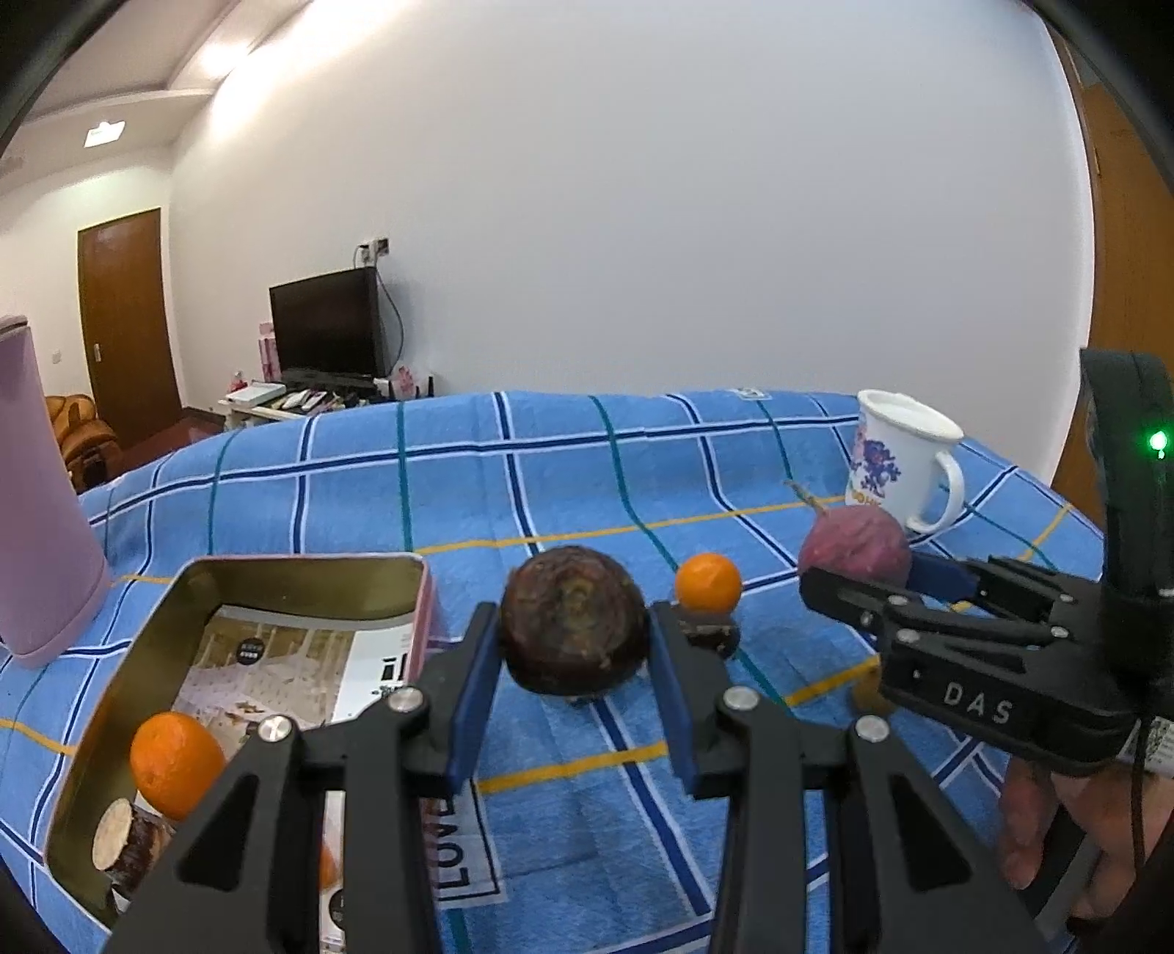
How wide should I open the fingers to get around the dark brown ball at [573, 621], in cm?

3.8 cm

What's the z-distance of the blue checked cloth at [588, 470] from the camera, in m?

0.327 m

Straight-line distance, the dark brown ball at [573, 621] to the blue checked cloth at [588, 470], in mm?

227 mm

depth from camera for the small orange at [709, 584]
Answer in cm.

21.2 cm

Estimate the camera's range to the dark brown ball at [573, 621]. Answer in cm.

10.6 cm

